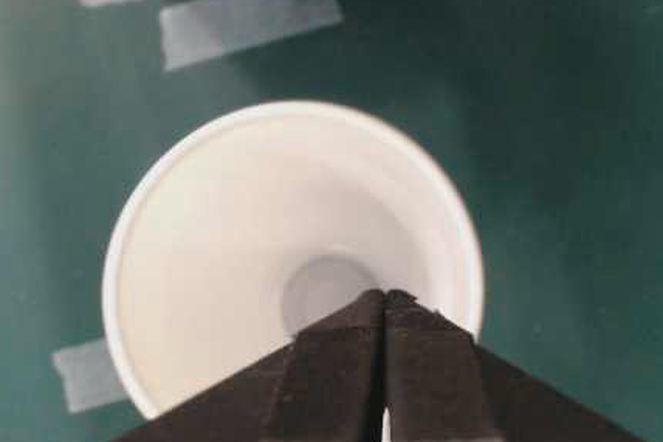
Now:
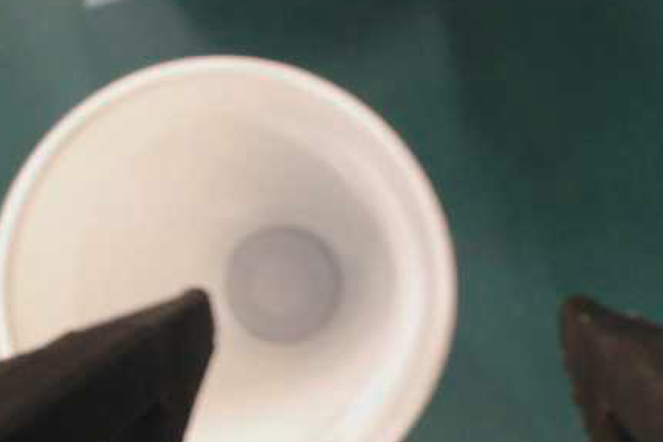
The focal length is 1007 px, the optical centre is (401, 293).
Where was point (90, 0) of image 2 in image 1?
[168, 66]
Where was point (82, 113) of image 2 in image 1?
[180, 147]
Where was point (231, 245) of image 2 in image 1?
[288, 271]
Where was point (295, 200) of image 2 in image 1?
[344, 230]
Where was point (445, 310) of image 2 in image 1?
[477, 304]
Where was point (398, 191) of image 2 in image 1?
[437, 209]
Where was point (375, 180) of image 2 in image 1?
[417, 203]
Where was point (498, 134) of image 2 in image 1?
[517, 173]
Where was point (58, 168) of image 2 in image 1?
[158, 192]
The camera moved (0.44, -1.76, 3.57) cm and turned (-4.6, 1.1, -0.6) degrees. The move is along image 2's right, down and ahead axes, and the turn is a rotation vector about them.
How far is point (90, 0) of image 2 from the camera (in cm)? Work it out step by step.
In image 1: (168, 66)
Lens distortion: small
Without the rotation = (168, 66) rotated by (4.6, -1.1, 0.6) degrees = (145, -25)
Shift in x = 145 - 90 = 55 px
Pixels from centre = 145 - 401 = -256 px
Depth = (focal length * move right - pixels from centre * move ahead) / shift = (1007 * 0.44 - (-256) * 3.57) / 55 = (443.08 - (-913.92)) / 55 = 1357 / 55 = 24.7 cm
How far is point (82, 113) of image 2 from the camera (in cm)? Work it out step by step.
In image 1: (180, 147)
Lens distortion: small
Without the rotation = (180, 147) rotated by (4.6, -1.1, 0.6) degrees = (158, 60)
Shift in x = 158 - 82 = 76 px
Pixels from centre = 158 - 401 = -243 px
Depth = (focal length * move right - pixels from centre * move ahead) / shift = (1007 * 0.44 - (-243) * 3.57) / 76 = (443.08 - (-867.51)) / 76 = 1310.59 / 76 = 17.2 cm
